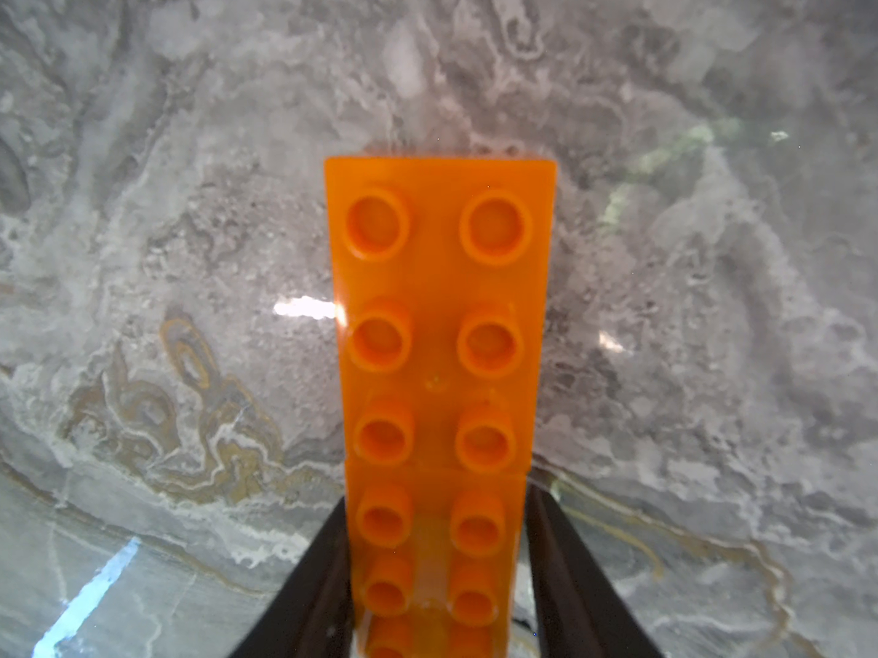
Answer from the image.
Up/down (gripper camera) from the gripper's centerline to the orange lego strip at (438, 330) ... Up
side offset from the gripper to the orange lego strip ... 0.1 cm to the left
